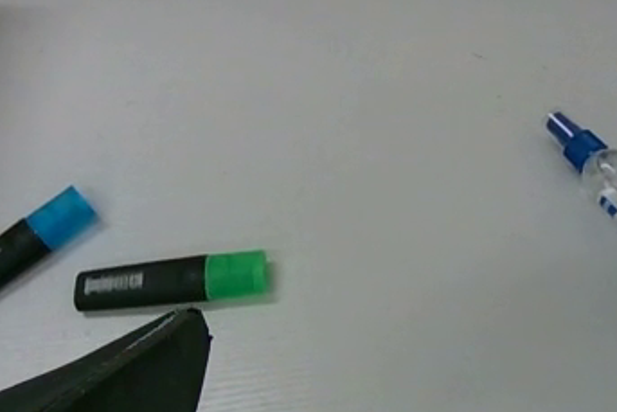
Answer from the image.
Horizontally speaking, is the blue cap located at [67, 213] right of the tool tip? No.
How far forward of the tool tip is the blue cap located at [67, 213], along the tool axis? Roughly 18.8 cm.
